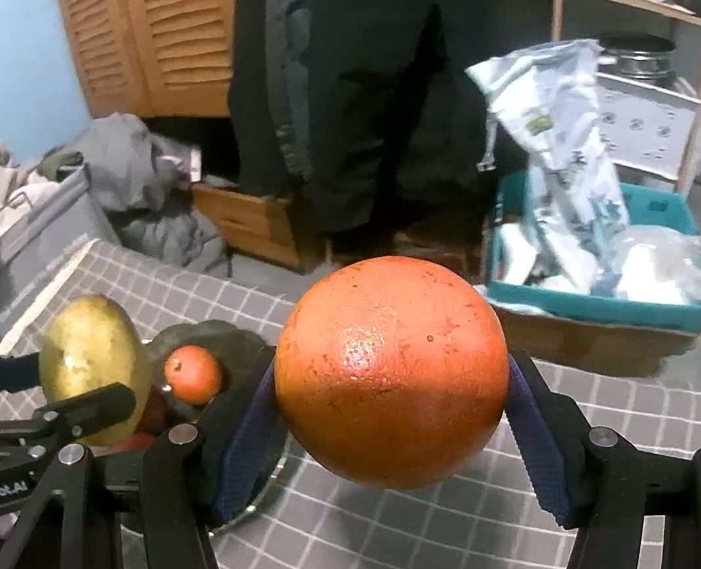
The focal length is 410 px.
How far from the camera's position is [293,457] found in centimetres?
34.9

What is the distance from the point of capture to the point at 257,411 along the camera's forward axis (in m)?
0.09

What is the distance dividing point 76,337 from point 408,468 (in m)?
0.16

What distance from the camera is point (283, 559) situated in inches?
10.88

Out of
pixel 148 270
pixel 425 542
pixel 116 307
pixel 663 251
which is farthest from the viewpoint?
pixel 148 270

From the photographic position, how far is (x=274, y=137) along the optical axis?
64.8 cm

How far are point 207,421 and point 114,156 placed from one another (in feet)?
2.95

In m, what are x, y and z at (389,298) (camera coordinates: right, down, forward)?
(0.009, 0.003, 0.097)

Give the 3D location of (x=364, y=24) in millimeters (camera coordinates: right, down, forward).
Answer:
(10, -330, 442)

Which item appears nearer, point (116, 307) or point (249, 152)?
point (116, 307)

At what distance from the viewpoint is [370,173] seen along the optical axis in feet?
1.99

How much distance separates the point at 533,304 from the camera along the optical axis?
48.7 centimetres

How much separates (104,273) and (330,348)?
60.7cm

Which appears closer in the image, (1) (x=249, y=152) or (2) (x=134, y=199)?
(1) (x=249, y=152)

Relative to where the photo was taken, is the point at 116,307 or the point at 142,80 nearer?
the point at 116,307

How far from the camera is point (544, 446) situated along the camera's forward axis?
0.246 ft

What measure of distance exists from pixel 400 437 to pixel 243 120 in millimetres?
681

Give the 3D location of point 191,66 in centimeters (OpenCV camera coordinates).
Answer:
(-34.8, -44.8, 72.4)

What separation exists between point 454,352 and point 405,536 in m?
0.27

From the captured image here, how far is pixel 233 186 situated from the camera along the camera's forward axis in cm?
102.6

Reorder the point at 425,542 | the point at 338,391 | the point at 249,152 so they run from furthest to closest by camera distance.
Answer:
the point at 249,152, the point at 425,542, the point at 338,391

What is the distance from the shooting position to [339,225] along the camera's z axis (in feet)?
2.12

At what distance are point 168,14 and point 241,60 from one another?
28.3 cm
